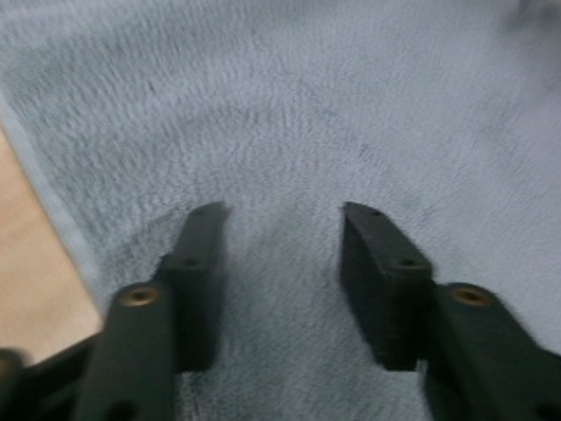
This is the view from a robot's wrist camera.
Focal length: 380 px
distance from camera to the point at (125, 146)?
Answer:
4.4 inches.
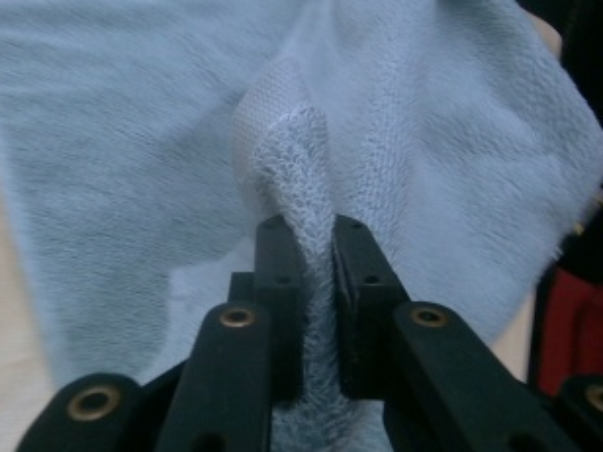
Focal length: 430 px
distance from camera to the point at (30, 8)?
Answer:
8.0 inches.
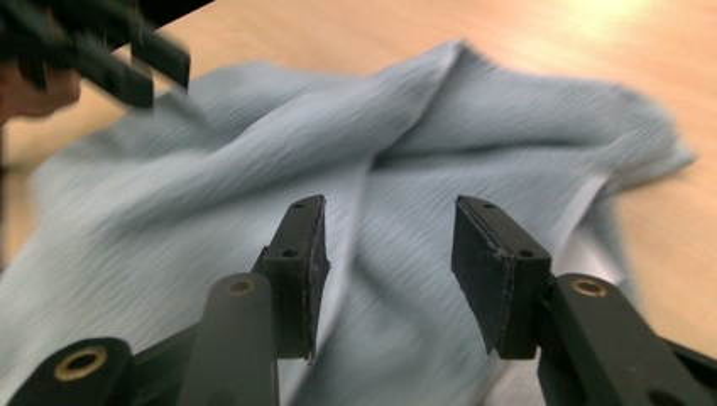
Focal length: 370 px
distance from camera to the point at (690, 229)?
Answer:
6.6 inches.
